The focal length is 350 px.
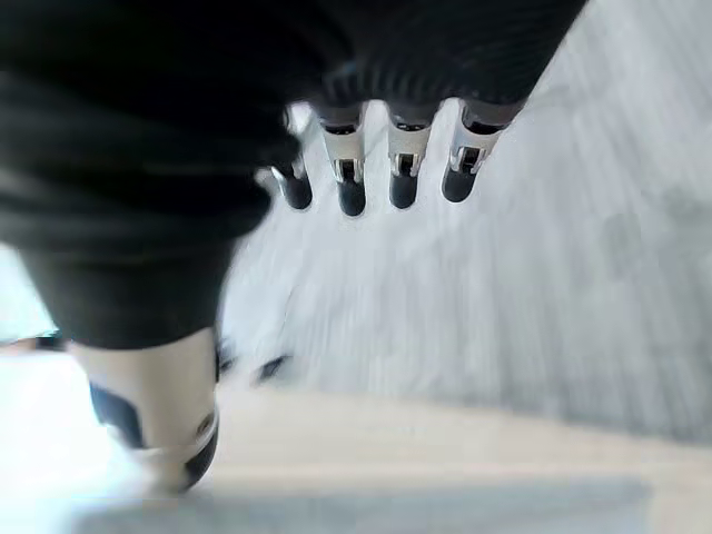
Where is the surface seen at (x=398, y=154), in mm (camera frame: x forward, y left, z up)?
(166, -29, 61)

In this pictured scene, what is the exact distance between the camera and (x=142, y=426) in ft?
0.27

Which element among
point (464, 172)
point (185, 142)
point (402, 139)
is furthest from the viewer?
point (464, 172)

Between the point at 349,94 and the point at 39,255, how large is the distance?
6.1 cm

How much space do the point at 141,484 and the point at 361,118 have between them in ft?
0.44

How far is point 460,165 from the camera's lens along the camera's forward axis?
6.54 inches

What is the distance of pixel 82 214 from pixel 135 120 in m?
0.01

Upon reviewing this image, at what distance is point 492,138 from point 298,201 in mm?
89

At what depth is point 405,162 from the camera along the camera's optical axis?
0.554 feet

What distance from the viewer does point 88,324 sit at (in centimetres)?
6.0

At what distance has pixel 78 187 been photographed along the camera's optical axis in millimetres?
45

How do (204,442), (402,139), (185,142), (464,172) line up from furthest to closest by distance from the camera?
1. (464,172)
2. (402,139)
3. (204,442)
4. (185,142)

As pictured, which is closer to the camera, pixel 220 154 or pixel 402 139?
pixel 220 154

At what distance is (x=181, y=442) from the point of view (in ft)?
0.30

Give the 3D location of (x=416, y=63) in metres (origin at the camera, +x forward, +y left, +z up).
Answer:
(0.065, -0.014, 0.040)

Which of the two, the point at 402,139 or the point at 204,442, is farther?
the point at 402,139

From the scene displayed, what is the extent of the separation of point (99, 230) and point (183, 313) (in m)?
0.02

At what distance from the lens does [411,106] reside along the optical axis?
0.265 ft

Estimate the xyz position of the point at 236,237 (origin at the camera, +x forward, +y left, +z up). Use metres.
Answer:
(0.060, 0.017, 0.008)

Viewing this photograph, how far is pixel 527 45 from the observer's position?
0.06 m

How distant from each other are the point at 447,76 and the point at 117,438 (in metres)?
0.11

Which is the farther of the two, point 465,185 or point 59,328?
point 465,185

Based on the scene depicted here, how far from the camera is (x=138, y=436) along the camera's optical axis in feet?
0.28
